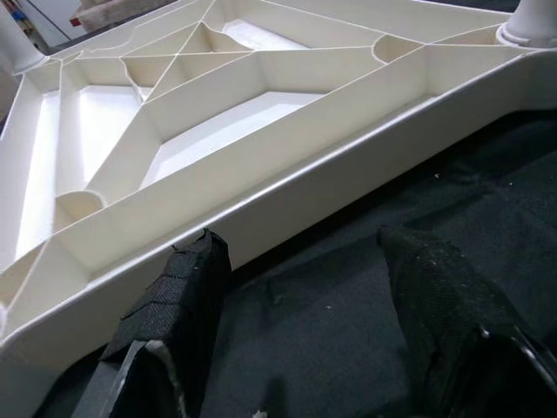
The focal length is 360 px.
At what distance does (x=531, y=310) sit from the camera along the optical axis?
0.351 ft

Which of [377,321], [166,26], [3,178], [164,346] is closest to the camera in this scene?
[164,346]

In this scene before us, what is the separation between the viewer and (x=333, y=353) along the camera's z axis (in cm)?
11.8

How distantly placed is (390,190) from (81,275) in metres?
0.15

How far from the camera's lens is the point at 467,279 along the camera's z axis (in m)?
0.07

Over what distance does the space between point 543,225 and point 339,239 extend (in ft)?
0.24

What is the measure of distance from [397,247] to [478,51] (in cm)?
13.0

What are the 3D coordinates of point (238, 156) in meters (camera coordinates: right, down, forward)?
(-0.020, -0.025, 0.167)

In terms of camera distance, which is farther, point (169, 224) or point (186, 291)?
point (169, 224)

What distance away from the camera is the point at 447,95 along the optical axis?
0.14 m

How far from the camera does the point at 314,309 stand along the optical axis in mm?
131

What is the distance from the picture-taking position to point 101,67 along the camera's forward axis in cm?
34.7

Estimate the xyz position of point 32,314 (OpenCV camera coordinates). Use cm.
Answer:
(-9.3, 4.0, 13.1)

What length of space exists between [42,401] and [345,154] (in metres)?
0.15

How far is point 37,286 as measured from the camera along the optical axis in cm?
13.6

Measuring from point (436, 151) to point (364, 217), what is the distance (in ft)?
0.15

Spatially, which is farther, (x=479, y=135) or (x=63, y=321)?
(x=479, y=135)

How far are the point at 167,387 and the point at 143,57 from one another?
0.30 metres

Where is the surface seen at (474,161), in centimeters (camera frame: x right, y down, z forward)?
(8.8, -2.1, 15.9)

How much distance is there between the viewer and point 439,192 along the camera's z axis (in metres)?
0.15

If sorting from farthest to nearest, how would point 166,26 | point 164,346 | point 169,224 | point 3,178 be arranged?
point 166,26, point 3,178, point 169,224, point 164,346

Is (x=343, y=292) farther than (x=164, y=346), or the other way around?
(x=343, y=292)

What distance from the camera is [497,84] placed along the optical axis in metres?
0.15
